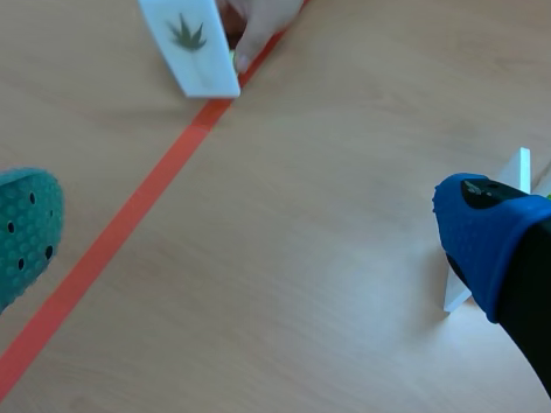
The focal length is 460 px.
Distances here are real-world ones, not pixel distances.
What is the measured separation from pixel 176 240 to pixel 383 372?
0.176 meters

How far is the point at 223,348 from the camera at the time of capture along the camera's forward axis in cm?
31.5

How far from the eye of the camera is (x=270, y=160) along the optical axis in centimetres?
39.0

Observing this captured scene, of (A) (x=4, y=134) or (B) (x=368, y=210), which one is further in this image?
(A) (x=4, y=134)

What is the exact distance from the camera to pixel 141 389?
303mm

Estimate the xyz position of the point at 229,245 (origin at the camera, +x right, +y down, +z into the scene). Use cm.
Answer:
(-3.5, 2.9, 35.2)

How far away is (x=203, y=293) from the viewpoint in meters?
0.334

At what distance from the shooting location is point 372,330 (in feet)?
1.054

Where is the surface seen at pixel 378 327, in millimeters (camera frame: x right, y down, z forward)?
(72, 84, 322)

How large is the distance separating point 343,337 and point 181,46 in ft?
0.832

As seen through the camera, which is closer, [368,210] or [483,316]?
[483,316]

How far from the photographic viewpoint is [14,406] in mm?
297

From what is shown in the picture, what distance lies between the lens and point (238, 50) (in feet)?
1.318

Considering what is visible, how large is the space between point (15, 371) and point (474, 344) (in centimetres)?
30.7

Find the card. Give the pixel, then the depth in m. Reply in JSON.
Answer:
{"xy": [192, 56], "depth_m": 0.368}

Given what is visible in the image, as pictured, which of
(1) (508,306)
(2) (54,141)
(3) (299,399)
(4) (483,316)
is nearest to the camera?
(1) (508,306)

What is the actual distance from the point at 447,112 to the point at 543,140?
89 millimetres

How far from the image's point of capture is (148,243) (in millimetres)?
352
